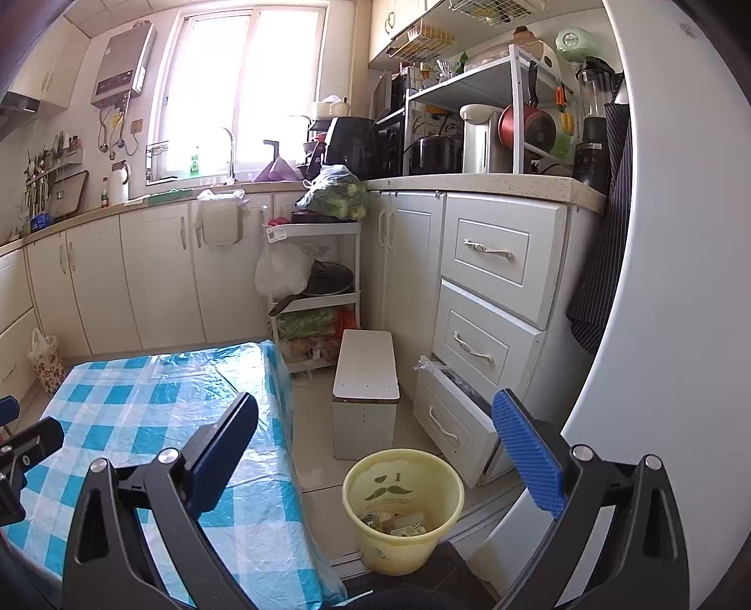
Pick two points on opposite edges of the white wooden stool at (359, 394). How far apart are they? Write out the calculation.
Real size ≈ 16.4 cm
Opposite edges: (333, 394), (399, 394)
Size in pixels = 399 − 333 = 66 px
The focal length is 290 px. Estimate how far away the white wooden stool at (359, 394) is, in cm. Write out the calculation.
Distance = focal length × real size / size in pixels = 290 × 16.4 / 66 = 72.1 cm
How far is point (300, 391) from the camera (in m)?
1.085
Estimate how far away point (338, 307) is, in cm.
116.7
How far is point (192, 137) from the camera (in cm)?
125.7
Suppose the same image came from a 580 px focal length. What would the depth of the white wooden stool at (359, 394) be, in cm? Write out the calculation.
Distance = focal length × real size / size in pixels = 580 × 16.4 / 66 = 144.1 cm
